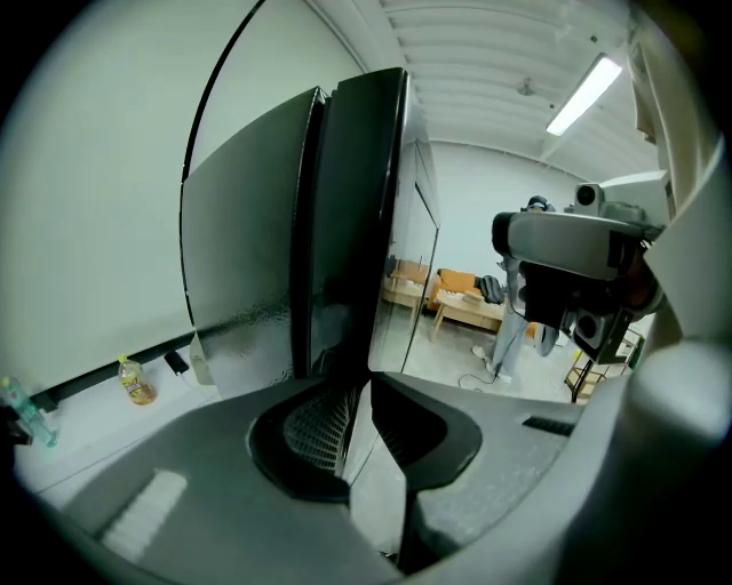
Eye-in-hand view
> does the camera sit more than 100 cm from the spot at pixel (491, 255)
yes
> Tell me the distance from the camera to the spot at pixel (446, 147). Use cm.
216
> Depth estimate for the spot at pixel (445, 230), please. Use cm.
250
